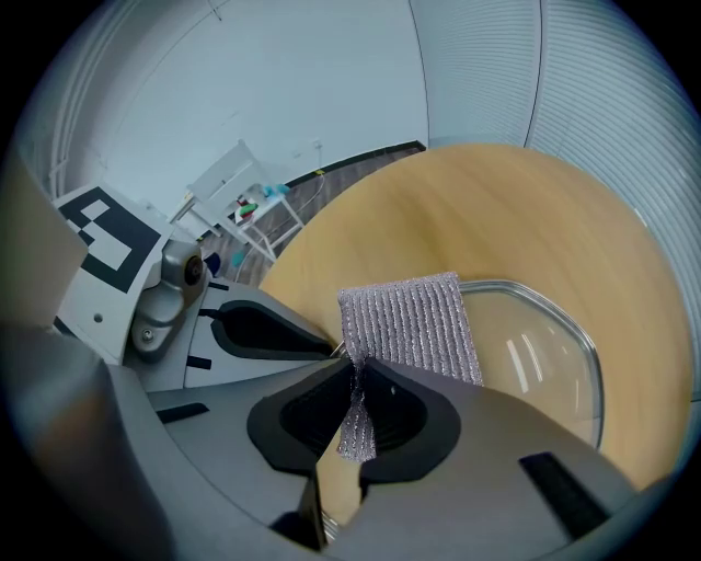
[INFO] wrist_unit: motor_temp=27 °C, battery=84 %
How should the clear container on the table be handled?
Gently, by its rim.

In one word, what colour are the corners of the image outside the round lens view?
Black

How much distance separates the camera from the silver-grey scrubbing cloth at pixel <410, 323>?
It's 0.117 meters away.

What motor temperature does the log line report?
The log line reports a motor temperature of 27 °C.

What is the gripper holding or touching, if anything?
The gripper is pinching a ribbed, sparkly silver-grey cloth between its black fingertips.

